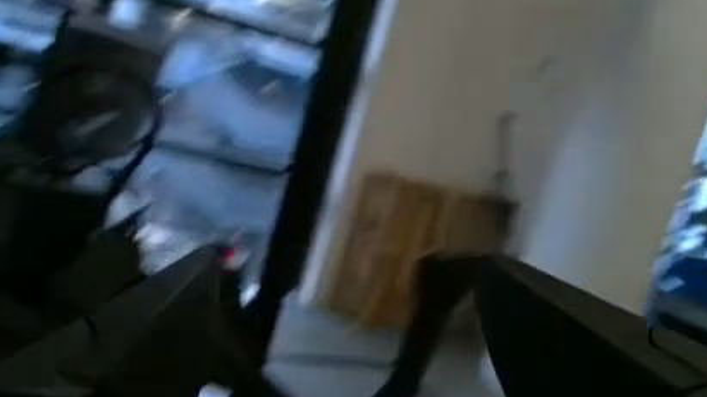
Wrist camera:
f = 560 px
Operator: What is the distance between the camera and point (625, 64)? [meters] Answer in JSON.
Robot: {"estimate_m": 3.395}
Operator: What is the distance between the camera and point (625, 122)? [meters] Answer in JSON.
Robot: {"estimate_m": 3.407}
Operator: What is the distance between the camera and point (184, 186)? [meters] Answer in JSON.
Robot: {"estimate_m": 3.554}
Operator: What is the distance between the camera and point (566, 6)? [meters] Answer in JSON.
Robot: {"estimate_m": 3.607}
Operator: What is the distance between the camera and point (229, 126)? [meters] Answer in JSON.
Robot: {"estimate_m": 3.589}
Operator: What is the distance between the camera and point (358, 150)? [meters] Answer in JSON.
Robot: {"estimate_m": 3.647}
